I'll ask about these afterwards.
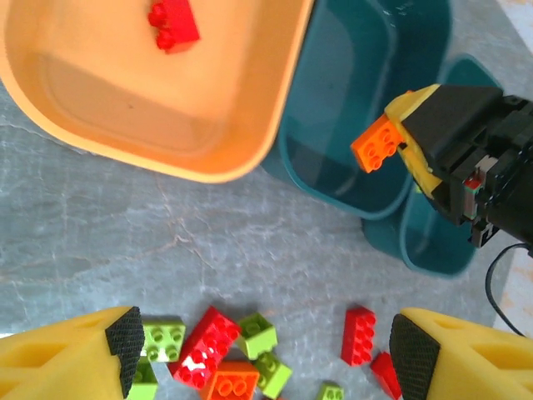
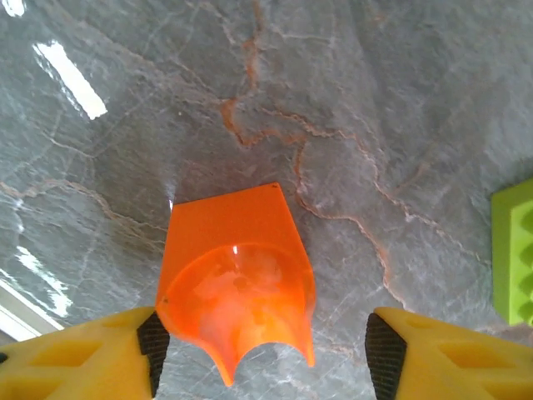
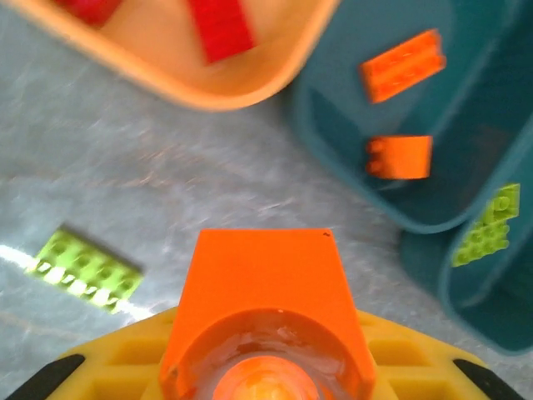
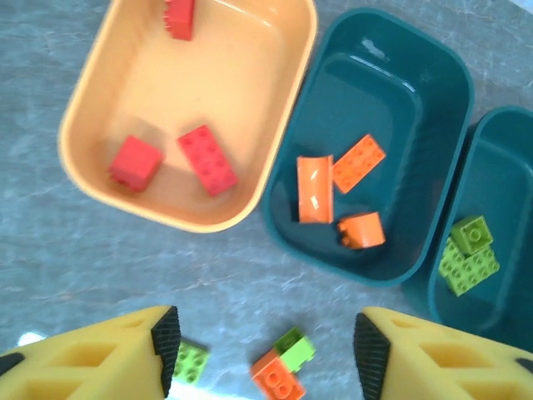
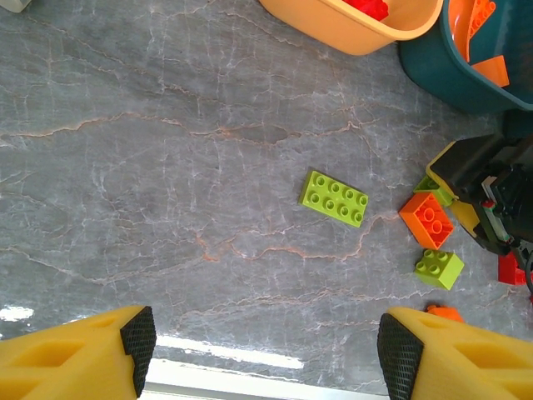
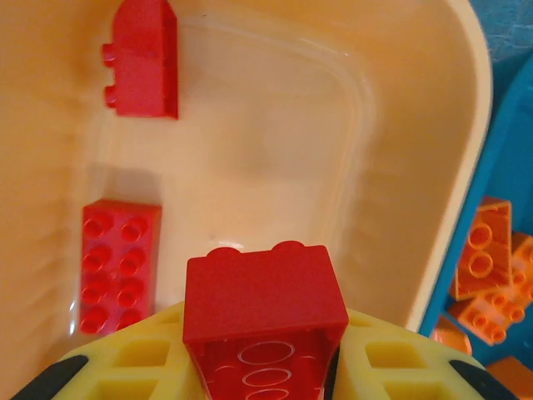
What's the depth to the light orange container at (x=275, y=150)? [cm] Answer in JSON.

{"result_cm": 16.6}

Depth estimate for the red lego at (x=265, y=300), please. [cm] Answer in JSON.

{"result_cm": 6.6}

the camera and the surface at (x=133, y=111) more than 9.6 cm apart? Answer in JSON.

{"result": true}

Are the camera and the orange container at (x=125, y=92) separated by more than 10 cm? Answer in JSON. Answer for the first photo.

{"result": true}

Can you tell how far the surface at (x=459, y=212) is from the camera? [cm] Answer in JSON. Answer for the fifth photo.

{"result_cm": 31.5}

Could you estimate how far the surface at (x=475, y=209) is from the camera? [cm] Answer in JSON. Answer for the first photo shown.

{"result_cm": 20.4}

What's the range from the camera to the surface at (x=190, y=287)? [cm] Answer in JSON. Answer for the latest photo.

{"result_cm": 7.0}

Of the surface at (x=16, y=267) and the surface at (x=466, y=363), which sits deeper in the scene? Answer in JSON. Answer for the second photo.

{"result": "surface at (x=16, y=267)"}

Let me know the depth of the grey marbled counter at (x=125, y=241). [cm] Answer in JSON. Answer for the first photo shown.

{"result_cm": 25.5}

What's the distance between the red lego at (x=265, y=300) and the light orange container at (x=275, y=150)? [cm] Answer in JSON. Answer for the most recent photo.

{"result_cm": 11.1}

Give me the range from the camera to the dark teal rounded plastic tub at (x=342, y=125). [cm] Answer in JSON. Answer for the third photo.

{"result_cm": 25.4}

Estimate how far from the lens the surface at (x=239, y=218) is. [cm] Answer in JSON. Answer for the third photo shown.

{"result_cm": 24.9}

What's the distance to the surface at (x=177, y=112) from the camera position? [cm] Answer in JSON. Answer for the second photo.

{"result_cm": 8.2}

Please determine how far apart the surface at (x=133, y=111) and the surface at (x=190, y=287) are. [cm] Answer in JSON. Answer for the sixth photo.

{"result_cm": 8.7}

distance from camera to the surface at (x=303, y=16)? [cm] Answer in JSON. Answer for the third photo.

{"result_cm": 18.0}

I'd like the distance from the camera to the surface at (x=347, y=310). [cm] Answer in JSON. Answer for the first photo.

{"result_cm": 39.9}

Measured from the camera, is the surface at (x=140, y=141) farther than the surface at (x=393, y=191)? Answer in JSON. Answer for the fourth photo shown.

{"result": false}

